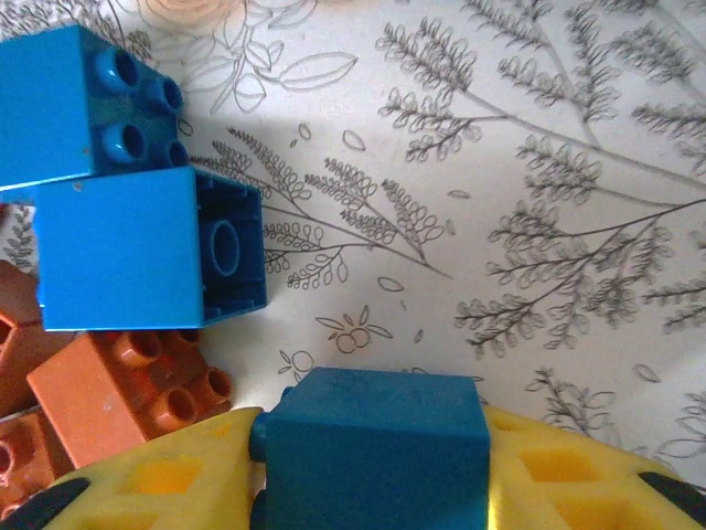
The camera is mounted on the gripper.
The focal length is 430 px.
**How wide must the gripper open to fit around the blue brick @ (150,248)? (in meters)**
0.031m.

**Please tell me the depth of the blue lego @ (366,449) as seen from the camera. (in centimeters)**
7.4cm.

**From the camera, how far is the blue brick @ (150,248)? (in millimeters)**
85mm.

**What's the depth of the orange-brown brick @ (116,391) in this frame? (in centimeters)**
8.8cm.

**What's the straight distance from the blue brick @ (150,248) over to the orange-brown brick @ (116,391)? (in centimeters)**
3.1cm.

